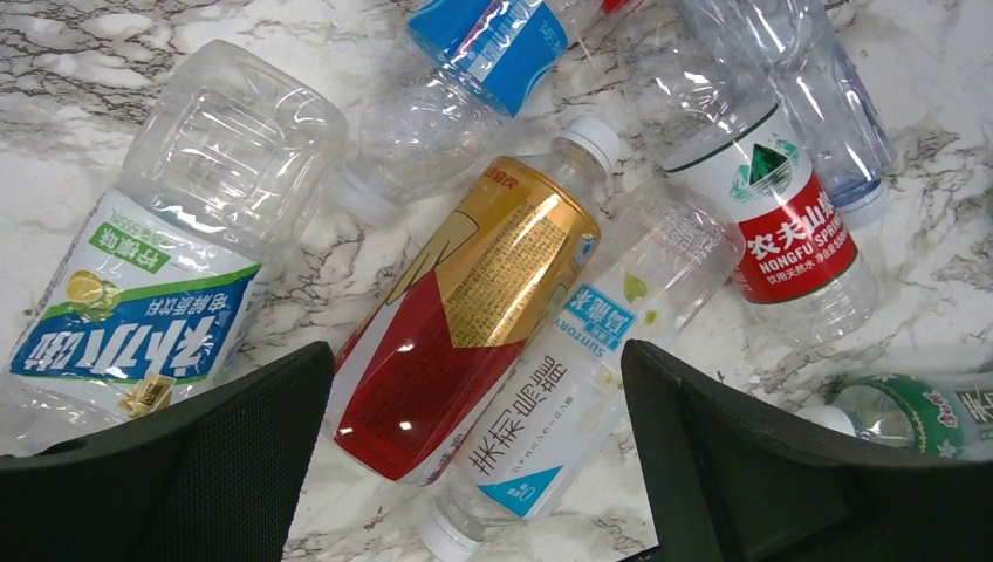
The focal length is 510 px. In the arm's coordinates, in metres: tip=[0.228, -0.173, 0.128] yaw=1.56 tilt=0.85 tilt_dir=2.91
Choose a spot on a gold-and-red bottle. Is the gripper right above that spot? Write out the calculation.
Gold-and-red bottle: at (467, 316)
Spot straight below the gripper: (449, 326)
Error right in the image ≈ 0.008 m
Error up in the image ≈ 0.003 m
Image right, in the arm's axes = (cos(yaw), sin(yaw)) = (cos(1.56), sin(1.56)) = (0.011, 1.000)
Image up, in the arm's axes = (-sin(yaw), cos(yaw)) = (-1.000, 0.011)
Move = error right × image right + error up × image up = 0.008 × (0.011, 1.000) + 0.003 × (-1.000, 0.011) = (-0.003, 0.008) m
Goal = tip + move = (0.228, -0.173) + (-0.003, 0.008) = (0.225, -0.165) m
Length of the move = √((-0.003)² + 0.008²) = 0.009 m
Lined up (within 0.02 m)? 0.009 < 0.02, so yes
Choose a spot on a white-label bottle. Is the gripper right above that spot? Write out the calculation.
White-label bottle: at (562, 386)
Spot straight below the gripper: (449, 326)
Error right in the image ≈ 0.051 m
Error up in the image ≈ -0.030 m
Image right, in the arm's axes = (cos(yaw), sin(yaw)) = (cos(1.56), sin(1.56)) = (0.011, 1.000)
Image up, in the arm's axes = (-sin(yaw), cos(yaw)) = (-1.000, 0.011)
Move = error right × image right + error up × image up = 0.051 × (0.011, 1.000) + (-0.030) × (-1.000, 0.011) = (0.031, 0.051) m
Goal = tip + move = (0.228, -0.173) + (0.031, 0.051) = (0.259, -0.122) m
Length of the move = √(0.031² + 0.051²) = 0.060 m
Lined up (within 0.02 m)? 0.060 ≥ 0.02, so no
